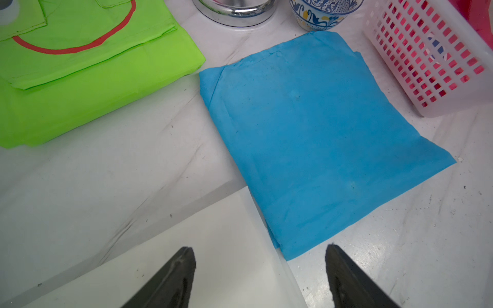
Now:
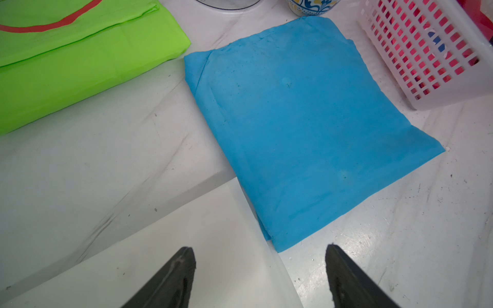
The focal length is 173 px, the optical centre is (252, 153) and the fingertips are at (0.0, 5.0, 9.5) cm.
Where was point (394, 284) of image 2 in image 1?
[405, 298]
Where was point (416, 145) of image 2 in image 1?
[426, 157]
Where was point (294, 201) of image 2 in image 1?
[302, 211]
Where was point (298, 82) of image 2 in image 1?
[306, 94]
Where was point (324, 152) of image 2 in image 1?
[331, 163]
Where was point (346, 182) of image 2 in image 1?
[354, 192]
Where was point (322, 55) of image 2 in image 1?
[330, 68]
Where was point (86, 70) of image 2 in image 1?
[112, 86]
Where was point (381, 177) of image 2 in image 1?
[390, 188]
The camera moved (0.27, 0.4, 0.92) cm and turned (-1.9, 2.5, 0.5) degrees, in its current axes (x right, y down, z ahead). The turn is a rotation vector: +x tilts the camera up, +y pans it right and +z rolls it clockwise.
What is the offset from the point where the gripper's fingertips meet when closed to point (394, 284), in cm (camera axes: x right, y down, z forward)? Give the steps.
Match in image 1: (405, 298)
Lens distortion: small
Corrected for the turn = (405, 298) rotated by (1.9, -2.5, -0.5) degrees = (390, 282)
Parallax in x = 390 - 394 = -4 px, too small to triangulate
Depth by eye ≈ 19.3 cm
Right of the camera ≈ 16.0 cm
Down from the camera ≈ 13.8 cm
Offset = (right, down, depth) - fingertips = (16.0, 13.8, 19.3) - (0.0, 5.0, 9.5) = (16.0, 8.8, 9.8) cm
Would the fingertips close on that exact spot? no
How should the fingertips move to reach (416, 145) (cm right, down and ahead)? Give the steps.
Match in image 1: (426, 157)
Lens distortion: small
Corrected for the turn = (426, 157) rotated by (1.9, -2.5, -0.5) degrees = (411, 150)
Parallax in x = 411 - 416 = -5 px, too small to triangulate
Depth by eye ≈ 20.2 cm
Right of the camera ≈ 19.3 cm
Down from the camera ≈ -0.9 cm
Offset = (right, down, depth) - fingertips = (19.3, -0.9, 20.2) - (0.0, 5.0, 9.5) = (19.3, -5.9, 10.7) cm
Would the fingertips close on that exact spot? no
